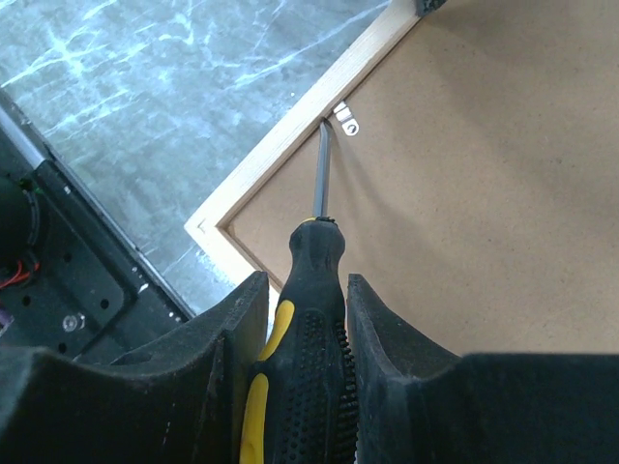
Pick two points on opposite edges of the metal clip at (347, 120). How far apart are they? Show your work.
Real size: about 2.1 cm
Endpoints: (338, 104), (355, 134)
Apparent size = sqrt((355 - 338)^2 + (134 - 104)^2) = 34 px
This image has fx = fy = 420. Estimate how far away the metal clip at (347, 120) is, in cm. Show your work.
Distance from the camera = focal length * real size / apparent size = 420 * 2.1 / 34 = 25.9 cm
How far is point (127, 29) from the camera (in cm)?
28.1
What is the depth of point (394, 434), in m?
0.06
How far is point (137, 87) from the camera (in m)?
0.28
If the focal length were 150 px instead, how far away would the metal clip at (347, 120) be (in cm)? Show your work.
Distance from the camera = focal length * real size / apparent size = 150 * 2.1 / 34 = 9.3 cm
